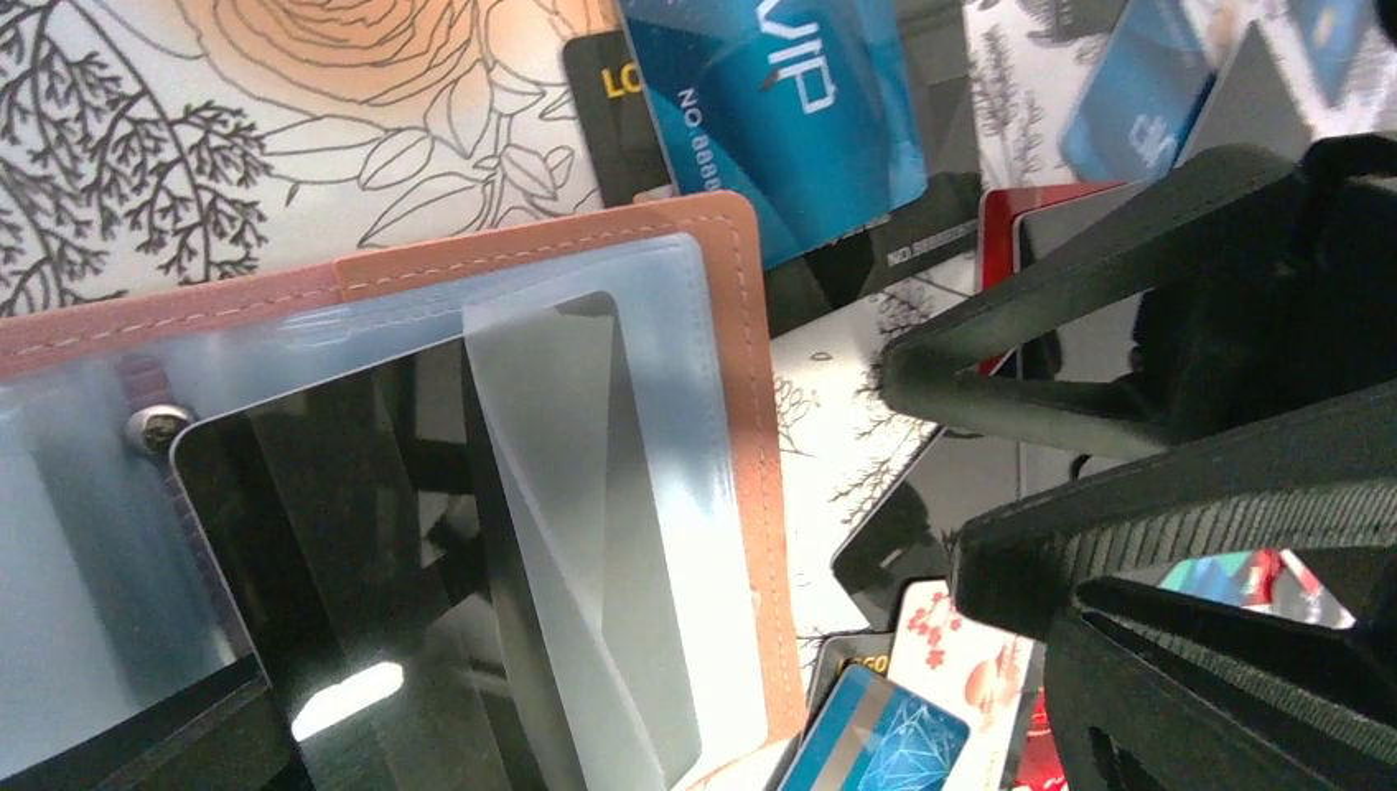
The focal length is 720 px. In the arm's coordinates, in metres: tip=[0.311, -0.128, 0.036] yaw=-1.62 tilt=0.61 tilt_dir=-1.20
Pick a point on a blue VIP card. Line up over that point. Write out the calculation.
Blue VIP card: pixel (778, 98)
Spot straight below the gripper: (645, 591)
Error right in the picture ≈ 0.031 m
Error up in the picture ≈ 0.077 m
Picture right, in the arm's axes = (cos(yaw), sin(yaw)) = (cos(-1.62), sin(-1.62)) = (-0.049, -0.999)
Picture up, in the arm's axes = (-sin(yaw), cos(yaw)) = (0.999, -0.049)
Move = error right × picture right + error up × picture up = 0.031 × (-0.049, -0.999) + 0.077 × (0.999, -0.049) = (0.075, -0.035) m
New position = tip + move = (0.311, -0.128) + (0.075, -0.035) = (0.386, -0.163) m
Length of the move = √(0.075² + (-0.035)²) = 0.083 m
Lined up to begin with (within 0.02 m)? 0.083 ≥ 0.02, so no
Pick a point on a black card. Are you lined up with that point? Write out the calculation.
Black card: pixel (603, 74)
Spot straight below the gripper: (645, 591)
Error right in the picture ≈ 0.000 m
Error up in the picture ≈ 0.078 m
Picture right, in the arm's axes = (cos(yaw), sin(yaw)) = (cos(-1.62), sin(-1.62)) = (-0.049, -0.999)
Picture up, in the arm's axes = (-sin(yaw), cos(yaw)) = (0.999, -0.049)
Move = error right × picture right + error up × picture up = 0.000 × (-0.049, -0.999) + 0.078 × (0.999, -0.049) = (0.078, -0.004) m
New position = tip + move = (0.311, -0.128) + (0.078, -0.004) = (0.389, -0.132) m
Length of the move = √(0.078² + (-0.004)²) = 0.078 m
Lined up (within 0.02 m)? 0.078 ≥ 0.02, so no
